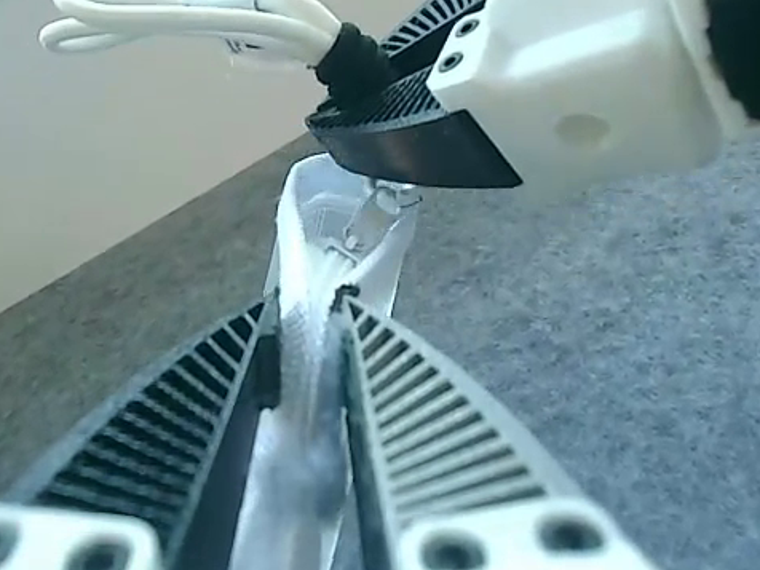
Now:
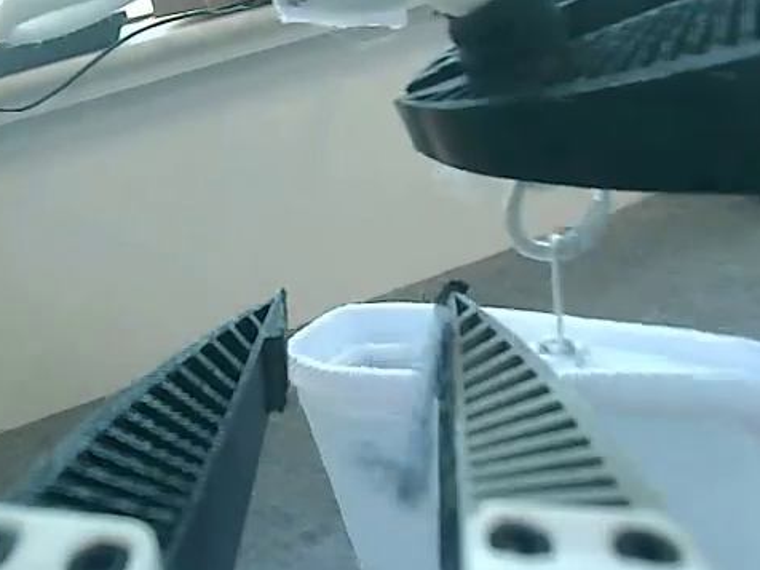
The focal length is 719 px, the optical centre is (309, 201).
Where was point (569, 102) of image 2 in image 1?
on the gripper
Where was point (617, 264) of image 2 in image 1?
hidden
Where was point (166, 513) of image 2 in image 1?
on the gripper
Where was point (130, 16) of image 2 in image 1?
out of view
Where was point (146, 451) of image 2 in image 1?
on the gripper
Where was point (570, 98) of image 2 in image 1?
on the gripper
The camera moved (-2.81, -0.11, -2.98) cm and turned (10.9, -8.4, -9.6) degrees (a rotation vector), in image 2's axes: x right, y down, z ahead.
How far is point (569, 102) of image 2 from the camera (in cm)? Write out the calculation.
In image 1: it moves with the camera, so can't triangulate
Depth by eye ≈ 10.1 cm
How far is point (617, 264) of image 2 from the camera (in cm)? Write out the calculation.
In image 1: hidden, so can't triangulate
Depth by eye ≈ 59.4 cm
